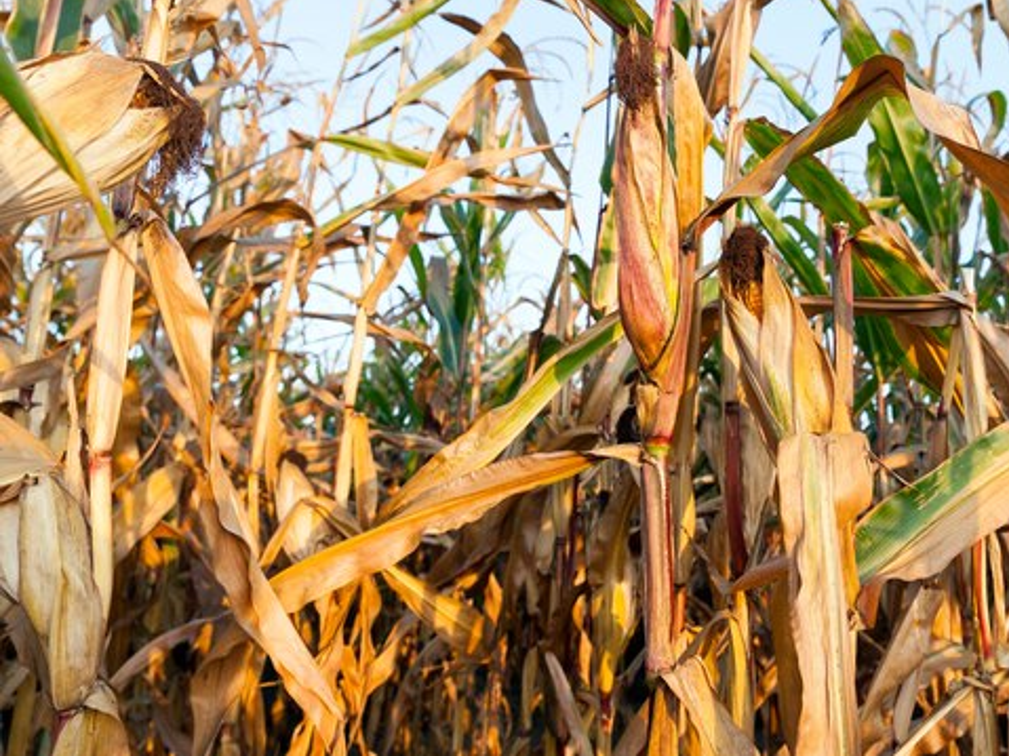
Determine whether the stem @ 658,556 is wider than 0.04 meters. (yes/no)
No
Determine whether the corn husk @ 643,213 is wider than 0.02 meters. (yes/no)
Yes
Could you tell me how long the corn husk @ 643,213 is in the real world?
It's 0.24 meters long.
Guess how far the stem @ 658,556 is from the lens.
About 1.34 meters.
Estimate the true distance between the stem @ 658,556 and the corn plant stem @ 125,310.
The distance is about 0.46 meters.
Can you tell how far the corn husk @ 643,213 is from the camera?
The depth is 1.30 meters.
